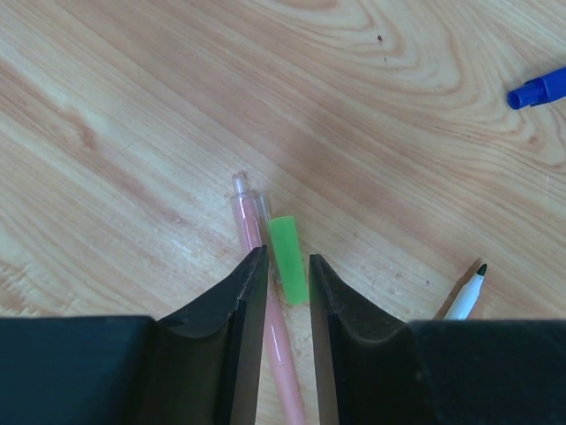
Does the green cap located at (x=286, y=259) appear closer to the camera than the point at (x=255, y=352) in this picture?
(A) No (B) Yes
(A)
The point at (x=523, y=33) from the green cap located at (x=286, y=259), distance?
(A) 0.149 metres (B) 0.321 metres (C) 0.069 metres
(A)
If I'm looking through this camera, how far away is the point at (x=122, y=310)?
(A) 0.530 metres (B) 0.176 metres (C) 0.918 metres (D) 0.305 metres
(B)
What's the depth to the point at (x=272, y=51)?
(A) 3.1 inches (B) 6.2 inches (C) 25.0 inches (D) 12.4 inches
(B)
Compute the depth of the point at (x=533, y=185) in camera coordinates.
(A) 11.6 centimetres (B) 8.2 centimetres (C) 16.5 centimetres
(C)
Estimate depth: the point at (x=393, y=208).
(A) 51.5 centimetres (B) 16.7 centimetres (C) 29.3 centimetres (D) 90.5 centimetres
(B)
